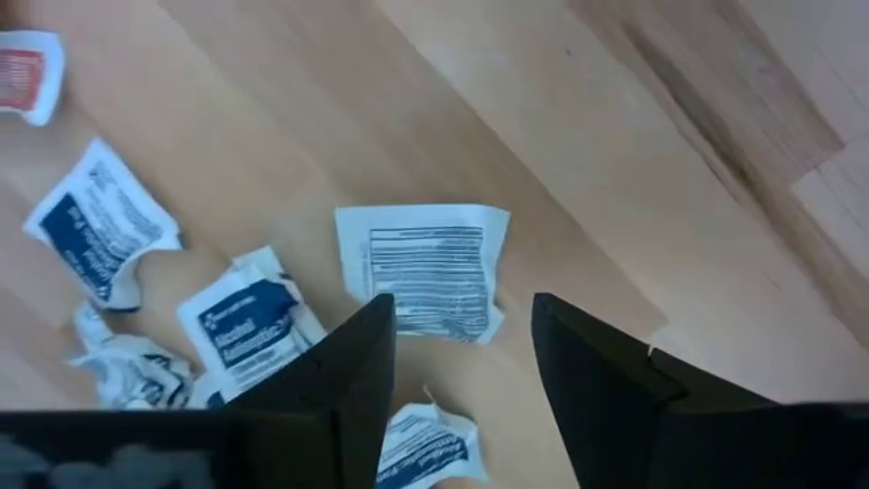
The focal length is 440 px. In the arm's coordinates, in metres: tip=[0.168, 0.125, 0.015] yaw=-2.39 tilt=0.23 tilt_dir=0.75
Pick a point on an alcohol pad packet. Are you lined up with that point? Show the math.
Alcohol pad packet: pixel (421, 250)
Going straight down, the gripper lands at: (487, 275)
Gap right in the picture ~ -0.020 m
Gap up in the picture ~ 0.006 m
Picture right, in the arm's axes = (cos(yaw), sin(yaw)) = (cos(-2.39), sin(-2.39)) = (-0.731, -0.683)
Picture up, in the arm's axes = (-sin(yaw), cos(yaw)) = (0.683, -0.731)
Move = gap right * picture right + gap up * picture up = -0.020 * (-0.731, -0.683) + 0.006 * (0.683, -0.731) = (0.019, 0.009) m
New position = tip + move = (0.168, 0.125) + (0.019, 0.009) = (0.187, 0.134) m
Distance to move = sqrt(0.019**2 + 0.009**2) = 0.021 m
Lined up (within 0.02 m)? 0.021 >= 0.02, so no
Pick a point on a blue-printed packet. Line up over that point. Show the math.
Blue-printed packet: pixel (101, 222)
Going straight down, the gripper lands at: (487, 275)
Gap right in the picture ~ -0.130 m
Gap up in the picture ~ 0.009 m
Picture right, in the arm's axes = (cos(yaw), sin(yaw)) = (cos(-2.39), sin(-2.39)) = (-0.731, -0.683)
Picture up, in the arm's axes = (-sin(yaw), cos(yaw)) = (0.683, -0.731)
Move = gap right * picture right + gap up * picture up = -0.130 * (-0.731, -0.683) + 0.009 * (0.683, -0.731) = (0.101, 0.082) m
New position = tip + move = (0.168, 0.125) + (0.101, 0.082) = (0.269, 0.207) m
Distance to move = sqrt(0.101**2 + 0.082**2) = 0.130 m
Lined up to begin with (within 0.02 m)? 0.130 >= 0.02, so no
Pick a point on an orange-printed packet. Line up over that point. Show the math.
Orange-printed packet: pixel (31, 48)
Going straight down, the gripper lands at: (487, 275)
Gap right in the picture ~ -0.138 m
Gap up in the picture ~ 0.063 m
Picture right, in the arm's axes = (cos(yaw), sin(yaw)) = (cos(-2.39), sin(-2.39)) = (-0.731, -0.683)
Picture up, in the arm's axes = (-sin(yaw), cos(yaw)) = (0.683, -0.731)
Move = gap right * picture right + gap up * picture up = -0.138 * (-0.731, -0.683) + 0.063 * (0.683, -0.731) = (0.144, 0.048) m
New position = tip + move = (0.168, 0.125) + (0.144, 0.048) = (0.312, 0.173) m
Distance to move = sqrt(0.144**2 + 0.048**2) = 0.152 m
Lined up to begin with (within 0.02 m)? 0.152 >= 0.02, so no
